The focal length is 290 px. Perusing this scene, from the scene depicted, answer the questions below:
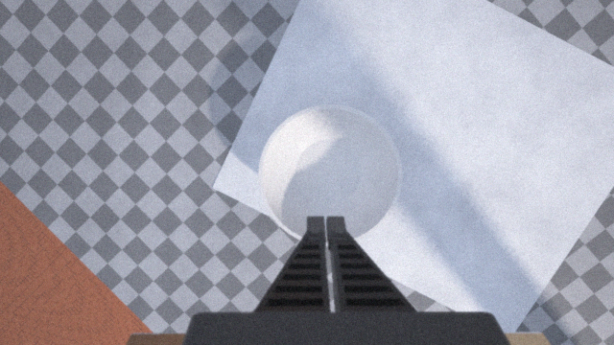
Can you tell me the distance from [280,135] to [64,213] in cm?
22.8

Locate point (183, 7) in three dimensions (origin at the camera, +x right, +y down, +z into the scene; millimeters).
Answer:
(-106, -142, 246)

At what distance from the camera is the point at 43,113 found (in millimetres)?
263

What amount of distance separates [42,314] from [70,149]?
154.4cm

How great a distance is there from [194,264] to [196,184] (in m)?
0.078

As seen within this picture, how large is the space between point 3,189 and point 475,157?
173.3 cm

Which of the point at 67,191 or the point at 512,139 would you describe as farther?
the point at 67,191

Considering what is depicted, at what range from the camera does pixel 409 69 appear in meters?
0.242

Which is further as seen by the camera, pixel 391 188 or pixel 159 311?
pixel 159 311

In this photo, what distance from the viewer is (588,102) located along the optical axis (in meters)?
0.239

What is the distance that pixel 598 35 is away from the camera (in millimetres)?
233

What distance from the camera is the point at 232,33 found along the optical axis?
0.808 ft

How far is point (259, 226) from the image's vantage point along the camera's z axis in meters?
0.266

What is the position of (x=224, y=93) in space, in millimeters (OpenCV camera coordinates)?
(-73, -70, 253)

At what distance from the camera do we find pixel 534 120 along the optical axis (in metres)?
0.242

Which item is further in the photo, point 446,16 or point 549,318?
point 549,318

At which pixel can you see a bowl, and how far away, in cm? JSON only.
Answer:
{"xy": [330, 171], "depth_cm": 25.2}

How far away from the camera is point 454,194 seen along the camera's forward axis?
0.253m
